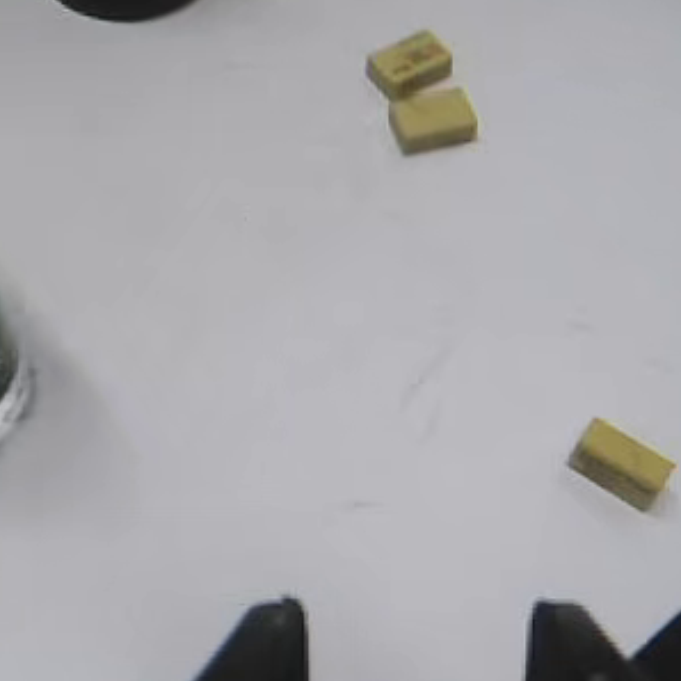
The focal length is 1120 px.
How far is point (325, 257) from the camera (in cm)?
41.4
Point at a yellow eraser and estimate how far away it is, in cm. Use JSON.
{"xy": [606, 455], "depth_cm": 36.4}
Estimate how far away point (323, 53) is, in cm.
46.2
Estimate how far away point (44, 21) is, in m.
0.461
